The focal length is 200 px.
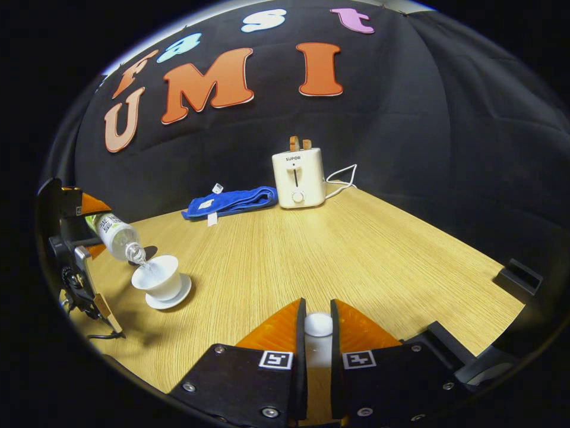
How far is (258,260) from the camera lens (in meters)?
0.31

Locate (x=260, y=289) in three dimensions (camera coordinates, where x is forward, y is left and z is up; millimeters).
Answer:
(235, 36, -113)

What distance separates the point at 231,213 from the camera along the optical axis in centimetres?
57.9

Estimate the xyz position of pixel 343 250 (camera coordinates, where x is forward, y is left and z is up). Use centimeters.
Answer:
(29.2, -9.4, -6.7)

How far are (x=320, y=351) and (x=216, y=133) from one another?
2.510 feet

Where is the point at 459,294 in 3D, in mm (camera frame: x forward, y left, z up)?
(131, -202, -109)

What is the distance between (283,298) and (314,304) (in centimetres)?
4.1

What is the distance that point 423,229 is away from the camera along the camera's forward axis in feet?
0.98

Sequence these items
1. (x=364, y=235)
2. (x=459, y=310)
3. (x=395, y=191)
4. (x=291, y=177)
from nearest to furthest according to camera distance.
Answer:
(x=459, y=310), (x=364, y=235), (x=291, y=177), (x=395, y=191)

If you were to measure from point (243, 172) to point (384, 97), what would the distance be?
732mm

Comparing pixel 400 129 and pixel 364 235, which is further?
pixel 400 129

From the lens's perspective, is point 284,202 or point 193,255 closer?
point 193,255

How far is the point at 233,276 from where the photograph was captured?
0.890ft

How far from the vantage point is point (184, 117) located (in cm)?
57.8

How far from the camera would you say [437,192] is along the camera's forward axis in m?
0.59

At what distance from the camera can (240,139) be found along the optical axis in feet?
2.18

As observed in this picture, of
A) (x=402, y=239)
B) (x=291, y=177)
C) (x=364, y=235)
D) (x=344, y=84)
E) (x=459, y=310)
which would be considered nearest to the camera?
(x=459, y=310)

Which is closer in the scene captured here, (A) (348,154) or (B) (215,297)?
(B) (215,297)

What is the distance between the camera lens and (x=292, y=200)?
52.1cm

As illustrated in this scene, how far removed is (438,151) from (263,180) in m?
0.73

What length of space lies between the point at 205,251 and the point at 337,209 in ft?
1.12

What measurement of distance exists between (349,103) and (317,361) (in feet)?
2.88

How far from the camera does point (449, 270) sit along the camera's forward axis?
176 mm
